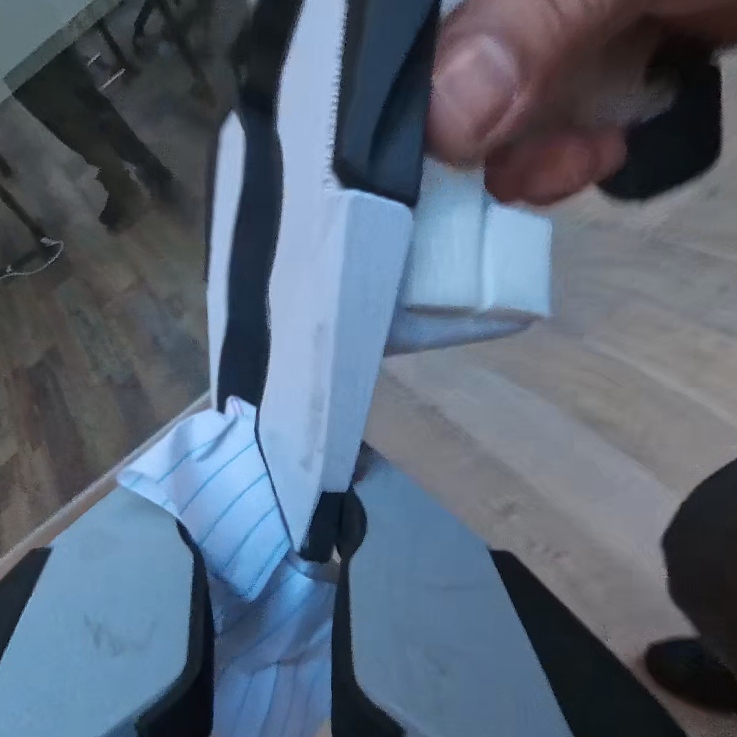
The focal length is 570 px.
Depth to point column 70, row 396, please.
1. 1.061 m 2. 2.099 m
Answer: 2.
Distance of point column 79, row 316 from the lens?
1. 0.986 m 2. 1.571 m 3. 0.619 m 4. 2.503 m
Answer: 4.
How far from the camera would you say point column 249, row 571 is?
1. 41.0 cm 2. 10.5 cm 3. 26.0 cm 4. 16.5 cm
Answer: 2.
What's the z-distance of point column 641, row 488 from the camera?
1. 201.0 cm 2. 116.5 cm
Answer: 2.
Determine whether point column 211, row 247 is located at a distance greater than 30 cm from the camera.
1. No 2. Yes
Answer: 1.
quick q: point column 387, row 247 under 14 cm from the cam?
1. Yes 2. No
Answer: 1.
